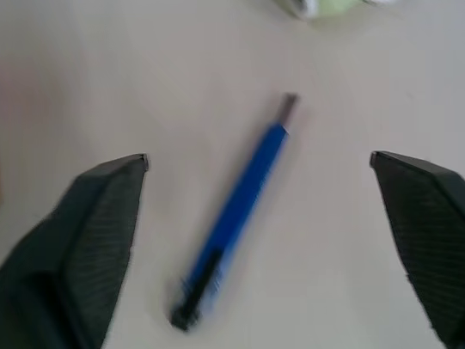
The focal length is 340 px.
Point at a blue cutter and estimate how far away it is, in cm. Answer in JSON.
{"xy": [234, 214], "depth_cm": 17.3}
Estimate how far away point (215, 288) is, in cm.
15.6
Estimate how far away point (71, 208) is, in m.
0.066
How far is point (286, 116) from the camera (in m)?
0.211
